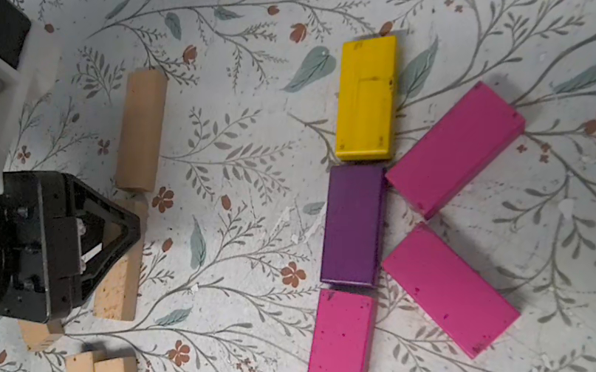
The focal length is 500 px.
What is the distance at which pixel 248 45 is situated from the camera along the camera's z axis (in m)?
0.334

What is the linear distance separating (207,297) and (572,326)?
0.193 metres

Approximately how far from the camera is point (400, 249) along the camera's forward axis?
0.835ft

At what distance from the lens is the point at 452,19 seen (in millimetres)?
290

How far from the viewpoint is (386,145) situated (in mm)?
271

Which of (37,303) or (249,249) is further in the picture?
(249,249)

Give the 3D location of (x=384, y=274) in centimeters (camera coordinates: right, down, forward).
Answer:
(4.5, 4.5, 26.9)

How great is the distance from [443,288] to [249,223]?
119mm

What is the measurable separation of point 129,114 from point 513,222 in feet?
0.800

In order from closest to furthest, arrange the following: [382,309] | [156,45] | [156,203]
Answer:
[382,309] < [156,203] < [156,45]

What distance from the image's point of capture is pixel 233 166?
31.7 cm

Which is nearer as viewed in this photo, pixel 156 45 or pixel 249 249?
pixel 249 249

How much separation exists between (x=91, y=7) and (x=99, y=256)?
0.693 feet

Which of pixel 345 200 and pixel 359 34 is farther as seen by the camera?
pixel 359 34

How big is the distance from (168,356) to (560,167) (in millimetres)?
238

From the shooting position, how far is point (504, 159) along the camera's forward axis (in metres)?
0.263

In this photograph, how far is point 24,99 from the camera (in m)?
0.238

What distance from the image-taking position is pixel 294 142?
12.07 inches

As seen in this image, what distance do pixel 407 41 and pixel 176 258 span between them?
0.181m

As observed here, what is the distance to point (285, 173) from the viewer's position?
0.996ft

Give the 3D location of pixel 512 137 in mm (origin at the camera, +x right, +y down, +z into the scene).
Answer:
(101, -19, 258)

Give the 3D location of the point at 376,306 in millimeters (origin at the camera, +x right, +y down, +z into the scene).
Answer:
(40, 60, 260)

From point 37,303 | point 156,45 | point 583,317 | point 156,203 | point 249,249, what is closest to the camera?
point 37,303
